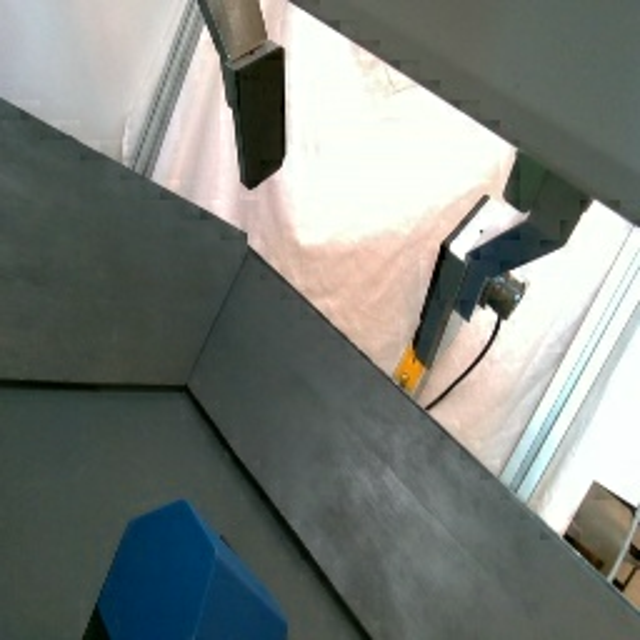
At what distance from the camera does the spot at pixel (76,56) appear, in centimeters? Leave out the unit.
84.5

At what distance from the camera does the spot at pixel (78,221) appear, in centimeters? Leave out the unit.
42.4

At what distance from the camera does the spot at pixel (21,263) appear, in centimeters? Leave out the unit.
37.1

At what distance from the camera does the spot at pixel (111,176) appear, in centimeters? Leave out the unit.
46.5

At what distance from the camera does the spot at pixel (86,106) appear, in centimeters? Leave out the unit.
88.6

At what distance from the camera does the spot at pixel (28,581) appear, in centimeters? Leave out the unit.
24.7

